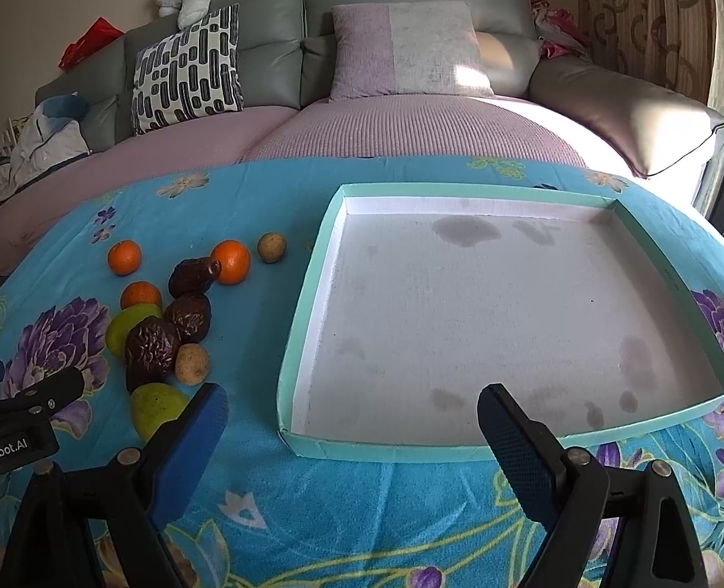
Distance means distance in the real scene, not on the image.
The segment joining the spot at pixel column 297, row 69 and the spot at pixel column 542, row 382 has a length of 1.082 metres.
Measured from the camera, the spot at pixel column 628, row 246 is 0.250 metres away.
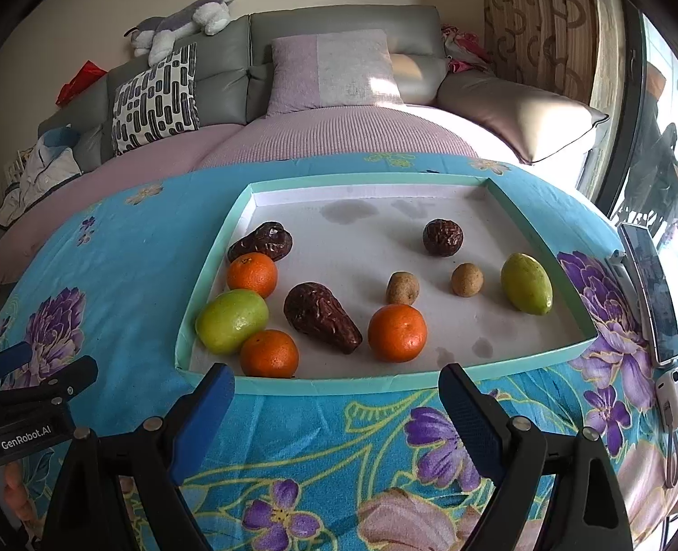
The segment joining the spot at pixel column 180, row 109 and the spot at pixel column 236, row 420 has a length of 1.012 metres.
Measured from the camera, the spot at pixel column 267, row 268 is 0.199 metres away.
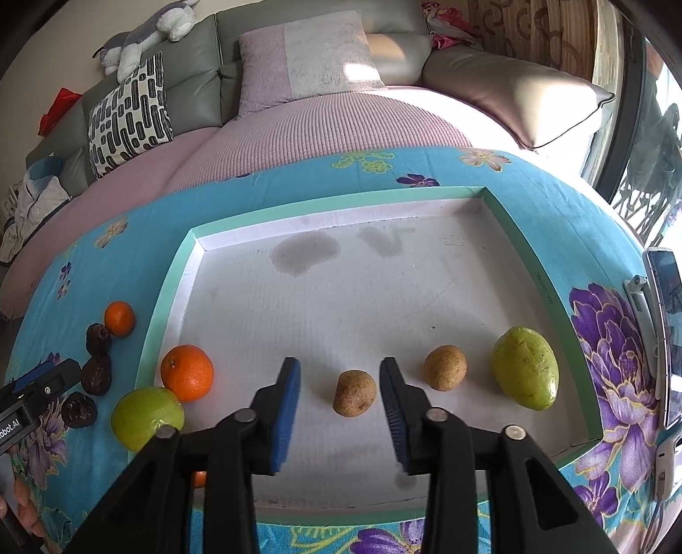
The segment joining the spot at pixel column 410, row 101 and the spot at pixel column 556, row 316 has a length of 0.533 metres.
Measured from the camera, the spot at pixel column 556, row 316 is 0.141 metres away.
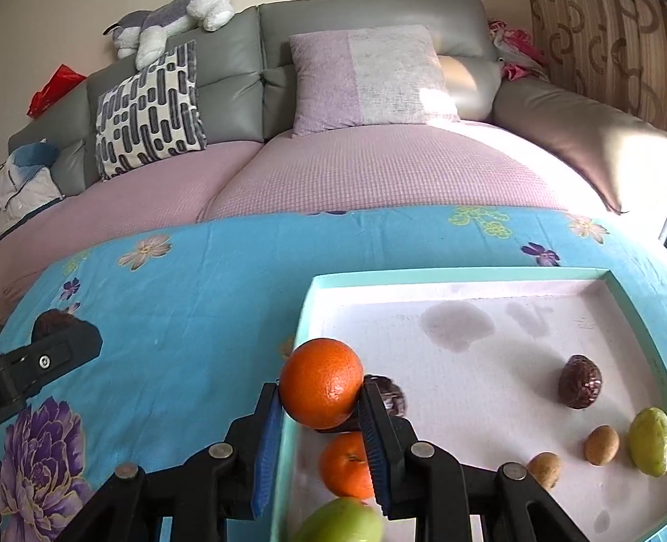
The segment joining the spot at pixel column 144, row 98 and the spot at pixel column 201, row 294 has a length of 0.806 metres.
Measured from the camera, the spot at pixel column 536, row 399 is 0.170 metres away.
